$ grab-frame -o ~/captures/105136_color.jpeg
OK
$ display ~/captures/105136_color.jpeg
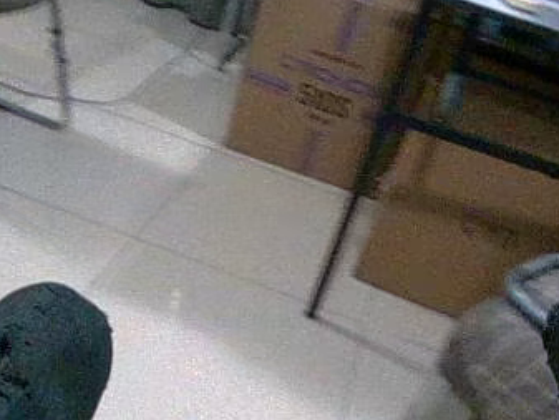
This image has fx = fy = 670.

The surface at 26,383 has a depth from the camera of 7 centimeters.
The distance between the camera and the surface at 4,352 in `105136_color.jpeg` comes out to 8 centimeters.
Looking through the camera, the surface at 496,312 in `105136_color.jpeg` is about 86 centimeters away.
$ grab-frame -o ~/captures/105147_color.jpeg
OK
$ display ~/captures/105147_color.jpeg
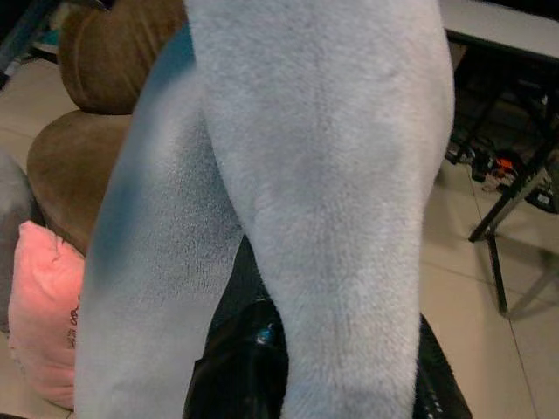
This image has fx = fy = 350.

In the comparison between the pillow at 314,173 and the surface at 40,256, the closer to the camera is the pillow at 314,173.
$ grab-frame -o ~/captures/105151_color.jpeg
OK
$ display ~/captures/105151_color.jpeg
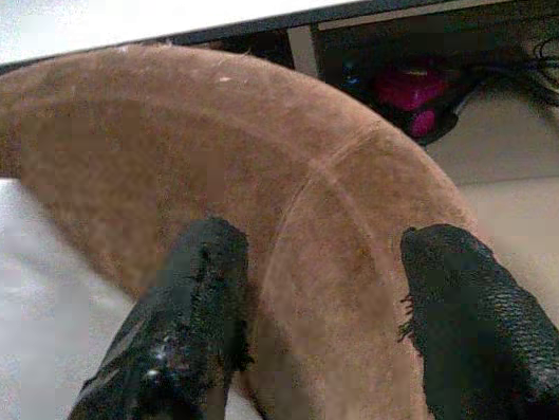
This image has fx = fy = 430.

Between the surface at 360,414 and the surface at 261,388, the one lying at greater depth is the surface at 261,388.
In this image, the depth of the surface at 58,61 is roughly 48 centimeters.
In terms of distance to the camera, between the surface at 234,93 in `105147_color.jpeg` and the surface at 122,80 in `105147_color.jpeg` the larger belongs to the surface at 122,80 in `105147_color.jpeg`.
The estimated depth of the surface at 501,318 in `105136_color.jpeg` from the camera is 85 centimeters.
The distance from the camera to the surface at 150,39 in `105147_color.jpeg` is 93 centimeters.
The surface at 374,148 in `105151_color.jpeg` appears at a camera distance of 33 centimeters.
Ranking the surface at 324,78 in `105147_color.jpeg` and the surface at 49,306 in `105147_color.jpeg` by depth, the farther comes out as the surface at 49,306 in `105147_color.jpeg`.
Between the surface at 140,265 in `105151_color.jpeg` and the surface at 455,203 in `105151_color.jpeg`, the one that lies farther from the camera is the surface at 140,265 in `105151_color.jpeg`.
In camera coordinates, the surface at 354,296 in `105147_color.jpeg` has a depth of 6 centimeters.
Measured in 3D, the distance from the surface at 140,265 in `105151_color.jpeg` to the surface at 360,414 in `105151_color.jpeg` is 26 centimeters.
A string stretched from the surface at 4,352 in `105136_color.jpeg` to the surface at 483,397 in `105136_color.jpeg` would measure 83 centimeters.
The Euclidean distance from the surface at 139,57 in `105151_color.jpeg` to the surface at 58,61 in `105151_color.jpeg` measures 12 centimeters.
